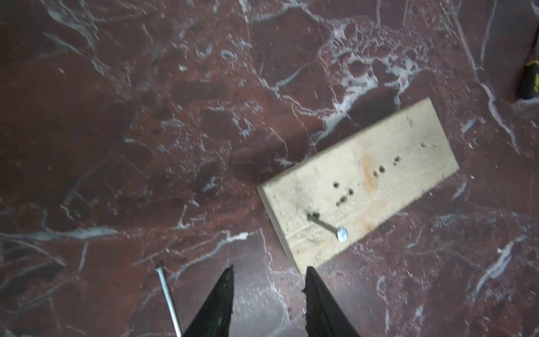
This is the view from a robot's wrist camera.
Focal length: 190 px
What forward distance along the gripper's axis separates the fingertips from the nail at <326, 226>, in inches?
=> 1.6in from the fingertips.
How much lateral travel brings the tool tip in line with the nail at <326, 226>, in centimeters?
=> 4.1cm to the right.
